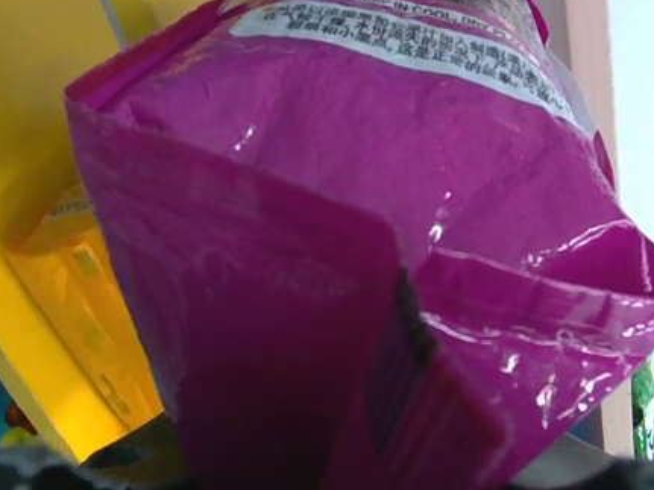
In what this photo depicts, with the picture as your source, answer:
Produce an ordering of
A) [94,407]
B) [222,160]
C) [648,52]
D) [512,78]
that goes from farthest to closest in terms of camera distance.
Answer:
[648,52] > [94,407] > [512,78] > [222,160]

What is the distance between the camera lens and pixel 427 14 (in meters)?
0.099

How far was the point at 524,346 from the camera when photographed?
0.216 ft

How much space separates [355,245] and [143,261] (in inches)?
0.98

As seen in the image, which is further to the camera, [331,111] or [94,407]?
[94,407]

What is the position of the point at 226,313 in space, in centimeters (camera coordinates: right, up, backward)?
(-1.0, -0.7, -6.9)

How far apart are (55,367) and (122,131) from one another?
0.940 feet

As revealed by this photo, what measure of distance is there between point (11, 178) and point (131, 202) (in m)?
0.275

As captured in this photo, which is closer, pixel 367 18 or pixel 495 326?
pixel 495 326

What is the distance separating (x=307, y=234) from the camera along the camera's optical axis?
6.5cm

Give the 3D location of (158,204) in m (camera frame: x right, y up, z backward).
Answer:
(-0.018, 0.004, -0.070)

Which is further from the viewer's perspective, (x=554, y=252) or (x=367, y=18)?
(x=367, y=18)

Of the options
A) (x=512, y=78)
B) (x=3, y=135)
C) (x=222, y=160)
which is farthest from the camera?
(x=3, y=135)

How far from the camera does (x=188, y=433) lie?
0.074 metres

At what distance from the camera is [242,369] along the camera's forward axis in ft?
0.228

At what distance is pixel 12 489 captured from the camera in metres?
0.034

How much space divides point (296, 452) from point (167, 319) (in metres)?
0.020

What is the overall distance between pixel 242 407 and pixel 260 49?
0.145 ft

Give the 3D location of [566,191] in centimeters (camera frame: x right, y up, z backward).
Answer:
(2.9, 0.6, -7.8)

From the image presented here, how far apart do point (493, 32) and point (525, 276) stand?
53 millimetres

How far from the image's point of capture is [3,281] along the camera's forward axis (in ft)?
0.992

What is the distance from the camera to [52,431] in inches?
12.82

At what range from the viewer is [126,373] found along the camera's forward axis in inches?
12.94
